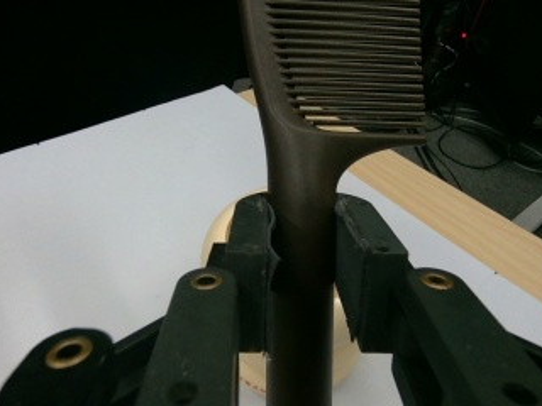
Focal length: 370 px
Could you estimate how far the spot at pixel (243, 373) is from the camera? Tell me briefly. It's roughly 21.2 cm from the lens.
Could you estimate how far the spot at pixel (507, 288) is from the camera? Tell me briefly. It's roughly 29.1 cm from the lens.
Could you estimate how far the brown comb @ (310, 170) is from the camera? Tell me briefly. It's roughly 9.3 cm from the lens.
